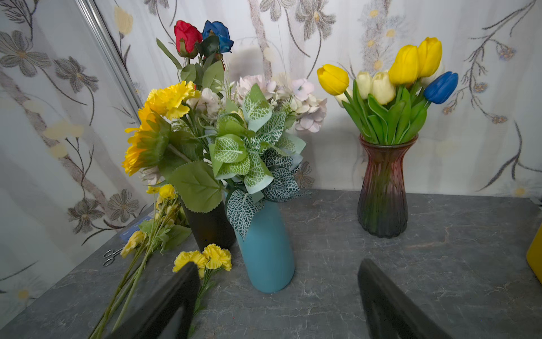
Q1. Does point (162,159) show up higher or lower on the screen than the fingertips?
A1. higher

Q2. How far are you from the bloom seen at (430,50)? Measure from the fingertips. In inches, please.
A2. 12.8 inches

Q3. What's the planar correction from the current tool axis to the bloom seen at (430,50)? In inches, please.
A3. right 8.1 inches; up 4.0 inches

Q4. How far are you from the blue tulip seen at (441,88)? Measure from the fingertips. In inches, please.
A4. 13.7 inches

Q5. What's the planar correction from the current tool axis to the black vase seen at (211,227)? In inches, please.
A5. left 5.7 inches; down 8.8 inches

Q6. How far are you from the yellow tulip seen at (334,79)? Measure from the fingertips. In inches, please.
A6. 9.5 inches

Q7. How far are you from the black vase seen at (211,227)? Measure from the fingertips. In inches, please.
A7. 14.7 inches

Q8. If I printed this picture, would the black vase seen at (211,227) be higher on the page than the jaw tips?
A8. yes

